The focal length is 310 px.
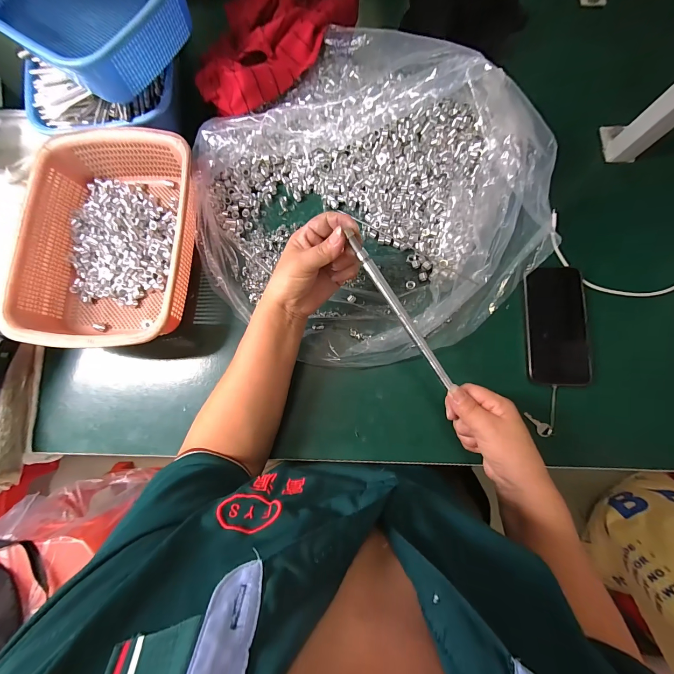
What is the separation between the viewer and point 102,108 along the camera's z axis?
425 mm

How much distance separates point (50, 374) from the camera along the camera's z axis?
43.1 cm

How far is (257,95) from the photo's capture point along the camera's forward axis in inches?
16.60

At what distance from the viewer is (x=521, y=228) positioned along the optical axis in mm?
415

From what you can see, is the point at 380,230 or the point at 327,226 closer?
the point at 327,226

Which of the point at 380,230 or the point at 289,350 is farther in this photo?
the point at 380,230

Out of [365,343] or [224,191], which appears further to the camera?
[224,191]

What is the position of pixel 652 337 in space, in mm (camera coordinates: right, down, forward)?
(412, 1, 398)

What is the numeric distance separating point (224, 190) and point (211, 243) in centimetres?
9.2

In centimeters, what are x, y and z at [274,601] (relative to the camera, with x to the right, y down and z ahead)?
(-3.2, 13.5, 15.6)

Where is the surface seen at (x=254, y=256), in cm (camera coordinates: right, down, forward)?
(-11.9, -11.6, 43.9)

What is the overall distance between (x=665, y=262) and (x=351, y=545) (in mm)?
541

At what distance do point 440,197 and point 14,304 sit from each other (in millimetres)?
571

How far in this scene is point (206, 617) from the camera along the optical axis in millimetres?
141

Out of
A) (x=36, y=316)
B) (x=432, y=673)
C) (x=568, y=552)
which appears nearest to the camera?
(x=432, y=673)

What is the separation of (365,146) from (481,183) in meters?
0.170

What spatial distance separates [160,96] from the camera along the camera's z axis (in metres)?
0.430

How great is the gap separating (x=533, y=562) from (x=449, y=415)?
0.478 feet

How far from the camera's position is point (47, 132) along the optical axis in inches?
16.69

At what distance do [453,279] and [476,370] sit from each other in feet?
0.421

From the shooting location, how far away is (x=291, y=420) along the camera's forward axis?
411 millimetres

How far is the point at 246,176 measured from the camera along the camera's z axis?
458 mm

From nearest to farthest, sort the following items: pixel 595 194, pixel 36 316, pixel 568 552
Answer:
pixel 568 552
pixel 36 316
pixel 595 194
